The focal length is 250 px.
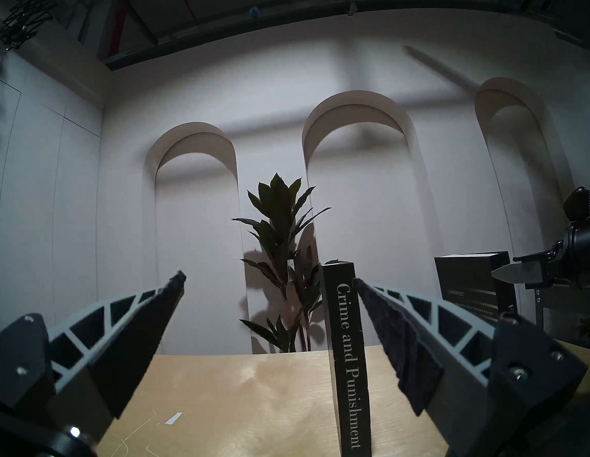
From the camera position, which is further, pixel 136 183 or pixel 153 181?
pixel 153 181

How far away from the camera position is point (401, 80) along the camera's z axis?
5.743 ft

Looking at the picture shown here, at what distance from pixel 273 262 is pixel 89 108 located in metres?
2.00

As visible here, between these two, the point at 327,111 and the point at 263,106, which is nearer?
the point at 263,106

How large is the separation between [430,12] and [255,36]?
5.059ft

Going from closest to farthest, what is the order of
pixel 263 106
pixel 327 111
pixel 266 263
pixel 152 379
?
pixel 152 379 < pixel 266 263 < pixel 263 106 < pixel 327 111

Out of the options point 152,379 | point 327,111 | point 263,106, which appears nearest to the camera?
point 152,379

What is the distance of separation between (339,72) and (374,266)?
146.7 centimetres

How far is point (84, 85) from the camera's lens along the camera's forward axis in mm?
1648

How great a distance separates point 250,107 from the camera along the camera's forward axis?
182.4 cm

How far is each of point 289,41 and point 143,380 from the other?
2349 mm

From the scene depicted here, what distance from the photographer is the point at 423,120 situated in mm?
1698

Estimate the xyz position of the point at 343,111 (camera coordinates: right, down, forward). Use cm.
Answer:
(39.9, -93.1, 196.1)

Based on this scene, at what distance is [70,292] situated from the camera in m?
1.47

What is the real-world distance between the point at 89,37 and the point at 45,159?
8.344 ft

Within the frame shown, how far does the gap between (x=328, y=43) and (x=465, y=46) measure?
3.767 ft

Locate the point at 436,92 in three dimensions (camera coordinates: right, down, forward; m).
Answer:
(1.046, -0.987, 1.716)

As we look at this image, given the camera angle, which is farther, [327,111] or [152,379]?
[327,111]

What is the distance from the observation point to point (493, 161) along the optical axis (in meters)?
1.80

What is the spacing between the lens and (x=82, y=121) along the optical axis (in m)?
1.66

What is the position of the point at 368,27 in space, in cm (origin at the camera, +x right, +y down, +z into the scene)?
(62.8, -163.7, 183.7)

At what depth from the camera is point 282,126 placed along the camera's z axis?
1782mm

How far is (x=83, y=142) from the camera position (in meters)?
1.68
